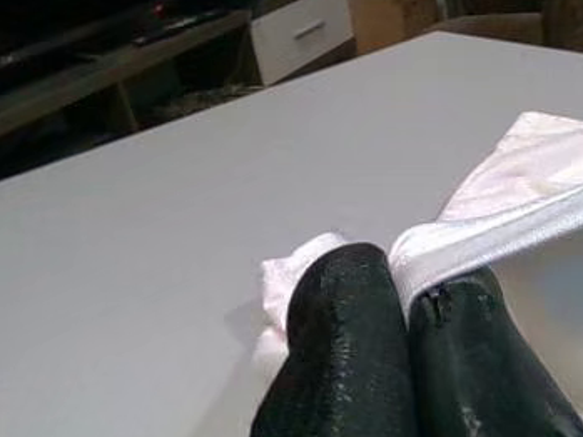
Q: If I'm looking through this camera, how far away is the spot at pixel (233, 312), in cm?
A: 38.8 centimetres
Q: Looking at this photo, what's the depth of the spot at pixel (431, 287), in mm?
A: 81 millimetres
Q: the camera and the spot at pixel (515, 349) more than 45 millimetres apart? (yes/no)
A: yes
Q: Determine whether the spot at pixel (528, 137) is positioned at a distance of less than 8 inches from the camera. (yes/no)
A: no
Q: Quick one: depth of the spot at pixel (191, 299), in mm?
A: 412 millimetres
